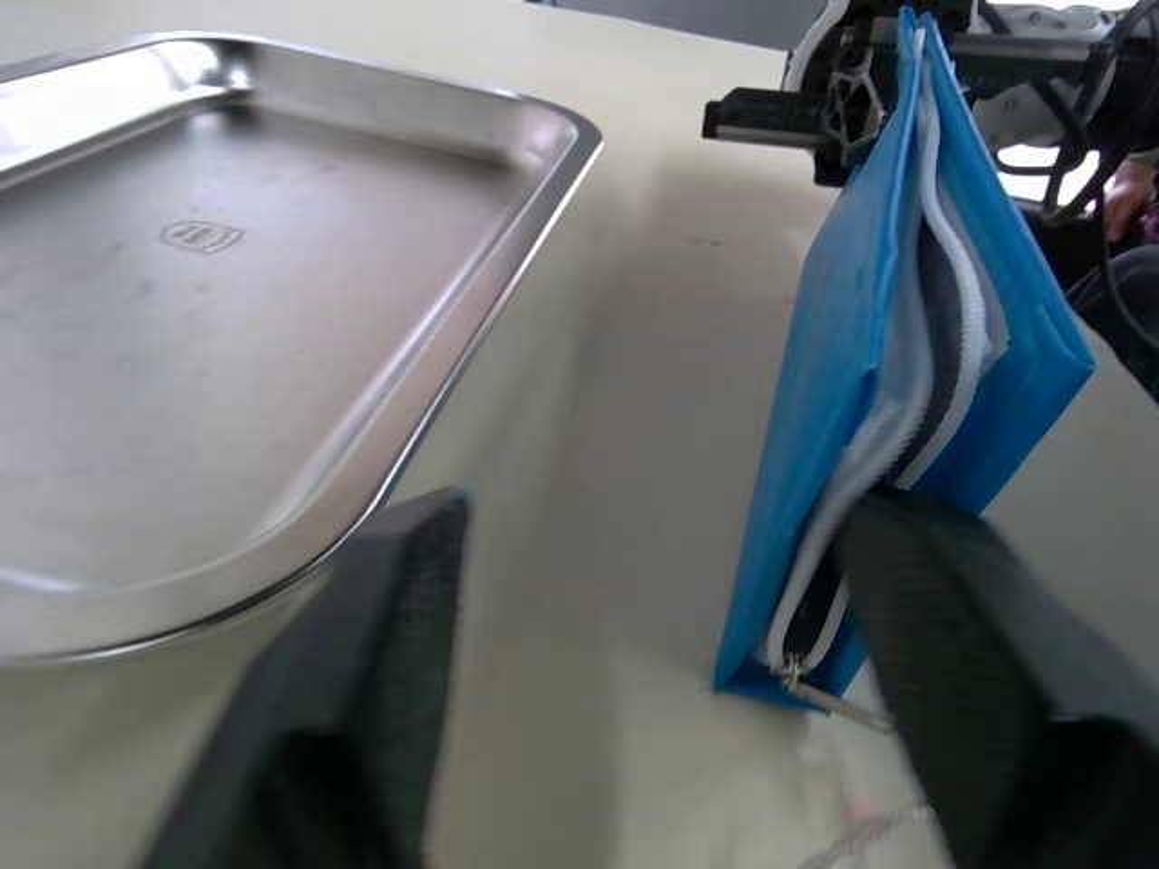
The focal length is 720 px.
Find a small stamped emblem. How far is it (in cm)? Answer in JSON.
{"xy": [201, 238], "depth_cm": 24.7}
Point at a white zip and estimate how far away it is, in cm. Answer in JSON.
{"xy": [823, 524], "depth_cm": 9.4}
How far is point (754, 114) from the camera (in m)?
0.248
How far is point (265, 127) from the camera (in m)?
0.337
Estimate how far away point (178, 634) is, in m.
0.107
